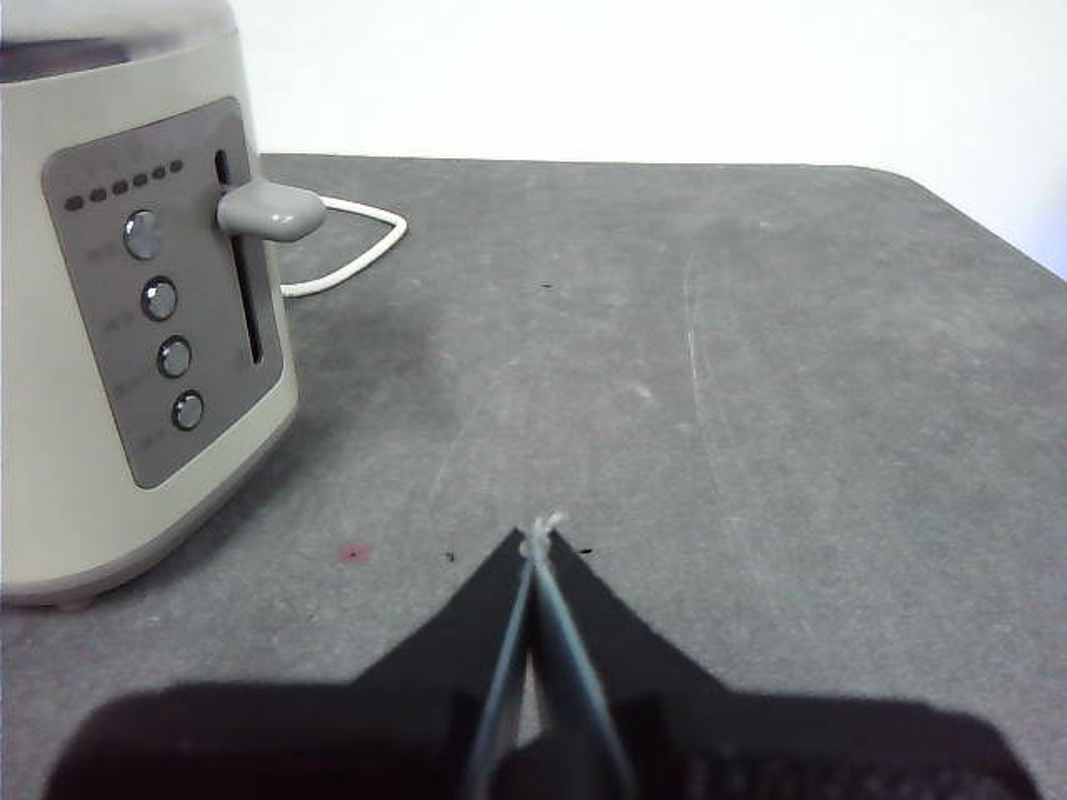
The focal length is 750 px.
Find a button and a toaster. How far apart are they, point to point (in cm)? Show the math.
Button: pixel (142, 234), depth ≈ 22.0 cm
Toaster: pixel (150, 379), depth ≈ 23.4 cm
Difference across the image ≈ 4.2 cm
Depth difference = 23.4 − 22.0 = 1.4 cm
Straight-line distance = √(difference across the image² + depth difference²) = √(4.2² + 1.4²) = 4.4 cm
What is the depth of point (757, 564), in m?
0.293
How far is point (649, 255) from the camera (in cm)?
54.7
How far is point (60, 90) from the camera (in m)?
0.186
